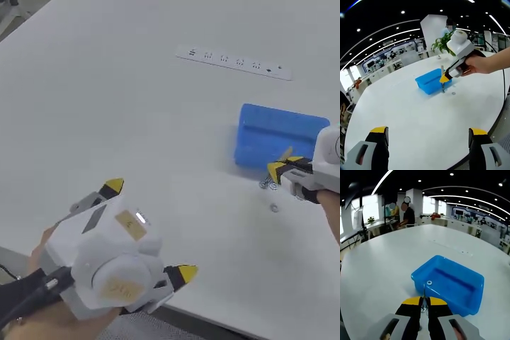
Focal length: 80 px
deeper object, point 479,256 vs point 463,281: point 479,256
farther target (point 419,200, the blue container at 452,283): point 419,200
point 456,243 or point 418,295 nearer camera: point 418,295
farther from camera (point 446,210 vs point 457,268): point 446,210
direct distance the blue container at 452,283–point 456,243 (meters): 0.339
